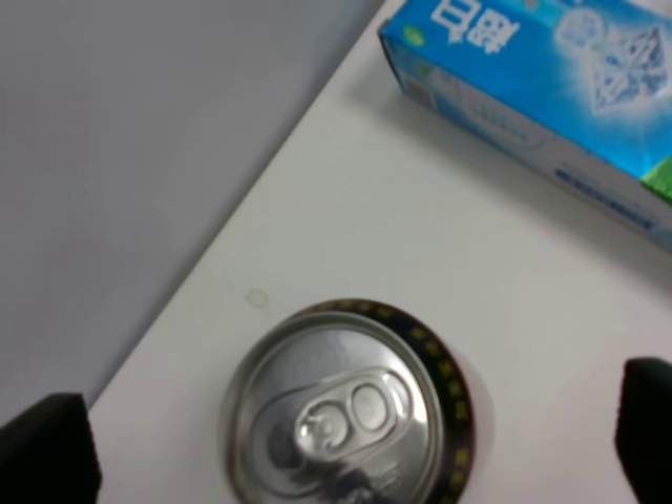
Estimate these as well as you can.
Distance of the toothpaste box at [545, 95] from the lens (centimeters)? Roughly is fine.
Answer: 23 centimeters.
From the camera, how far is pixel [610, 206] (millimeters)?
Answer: 250 millimeters.
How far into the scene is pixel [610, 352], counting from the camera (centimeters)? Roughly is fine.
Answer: 24 centimeters.
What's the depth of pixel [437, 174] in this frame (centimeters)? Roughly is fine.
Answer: 29 centimeters.
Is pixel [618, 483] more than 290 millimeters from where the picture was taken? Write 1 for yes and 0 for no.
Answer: 0
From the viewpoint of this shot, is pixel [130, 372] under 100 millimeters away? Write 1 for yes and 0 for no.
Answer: 0
